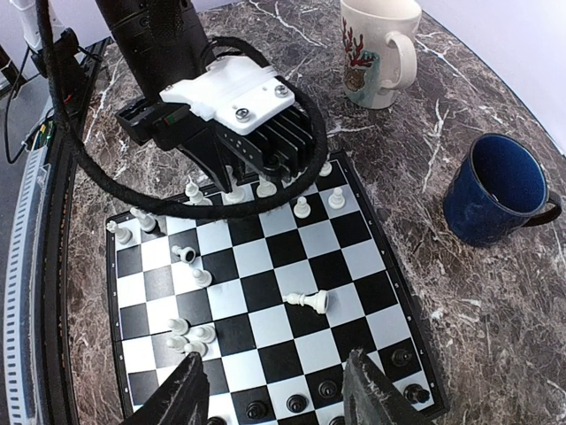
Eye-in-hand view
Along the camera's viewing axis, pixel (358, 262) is 10.3 inches out.
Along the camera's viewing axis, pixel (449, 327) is 9.3 inches out.
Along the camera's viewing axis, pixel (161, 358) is 9.3 inches out.
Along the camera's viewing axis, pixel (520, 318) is 8.9 inches out.
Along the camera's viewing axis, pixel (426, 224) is 11.3 inches out.
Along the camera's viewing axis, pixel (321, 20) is 19.5 inches out.
